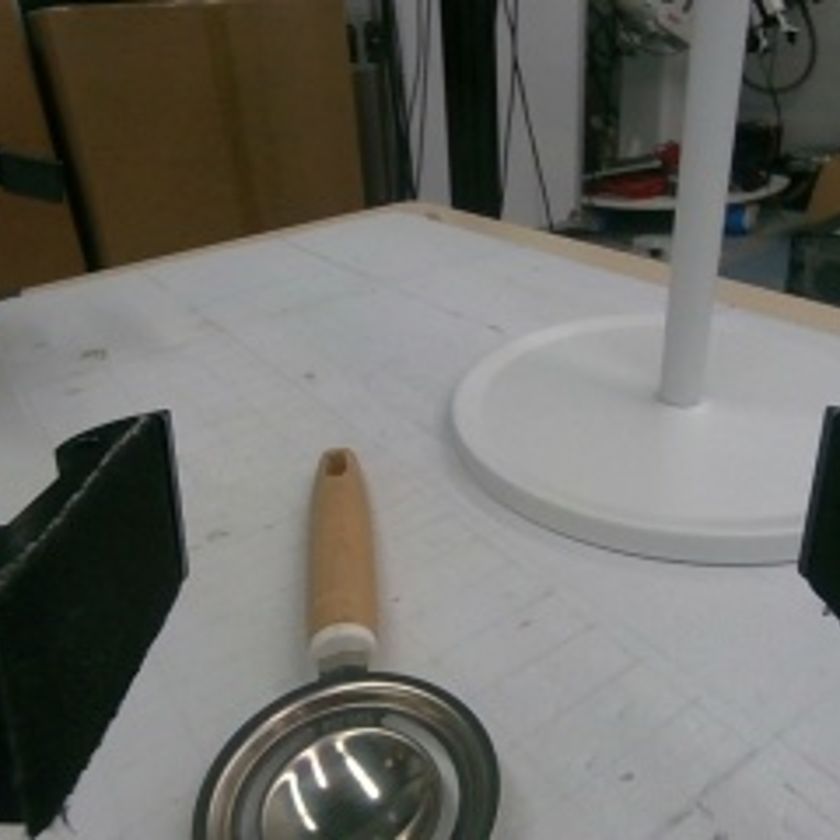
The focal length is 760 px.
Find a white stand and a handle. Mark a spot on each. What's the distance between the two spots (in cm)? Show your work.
White stand: pixel (666, 474), depth ≈ 28.8 cm
Handle: pixel (344, 551), depth ≈ 24.8 cm
Offset across the image ≈ 12.0 cm
Depth offset = 28.8 − 24.8 = 4.0 cm
Distance = √(offset across the image² + depth offset²) = √(12.0² + 4.0²) = 12.6 cm
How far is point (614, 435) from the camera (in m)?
0.314
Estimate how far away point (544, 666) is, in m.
0.221
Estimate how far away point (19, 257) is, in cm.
177.6
